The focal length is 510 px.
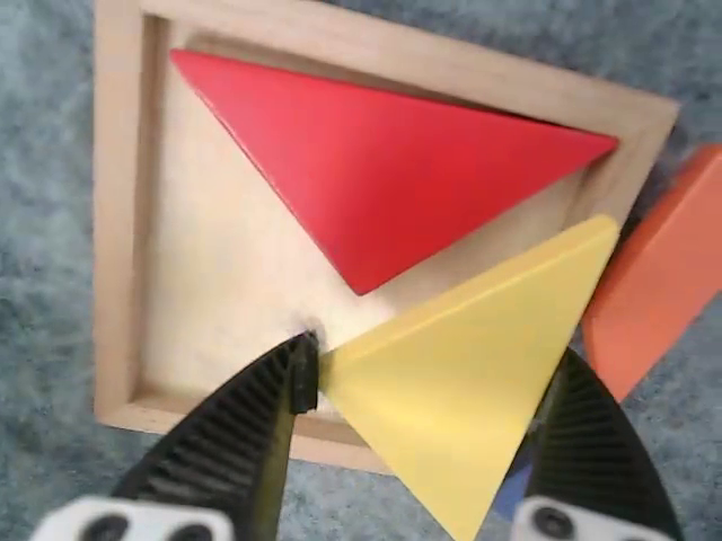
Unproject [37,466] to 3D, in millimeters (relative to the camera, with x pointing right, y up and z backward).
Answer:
(-110, -70, -177)

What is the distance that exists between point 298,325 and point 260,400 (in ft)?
0.148

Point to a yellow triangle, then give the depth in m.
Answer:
[464, 396], 0.117 m

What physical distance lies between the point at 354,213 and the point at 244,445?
0.056 meters

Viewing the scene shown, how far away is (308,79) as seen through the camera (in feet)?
0.349

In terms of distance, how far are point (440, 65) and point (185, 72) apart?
0.053m

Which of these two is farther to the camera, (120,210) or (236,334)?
(236,334)

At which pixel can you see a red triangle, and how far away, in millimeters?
(372, 168), 114 millimeters

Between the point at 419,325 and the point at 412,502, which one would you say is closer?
the point at 419,325

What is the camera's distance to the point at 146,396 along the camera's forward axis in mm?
157

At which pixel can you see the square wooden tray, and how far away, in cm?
[113,225], 12.9 cm

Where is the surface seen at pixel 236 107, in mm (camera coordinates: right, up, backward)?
(-25, 34, -110)

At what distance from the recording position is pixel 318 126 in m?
0.111

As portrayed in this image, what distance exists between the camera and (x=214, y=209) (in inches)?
5.16

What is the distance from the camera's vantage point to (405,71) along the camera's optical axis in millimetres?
108

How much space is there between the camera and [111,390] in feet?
0.504

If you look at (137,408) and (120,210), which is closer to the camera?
(120,210)

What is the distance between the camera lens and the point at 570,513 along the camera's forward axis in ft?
0.242

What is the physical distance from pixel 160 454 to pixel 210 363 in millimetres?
69

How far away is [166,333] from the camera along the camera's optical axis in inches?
5.86
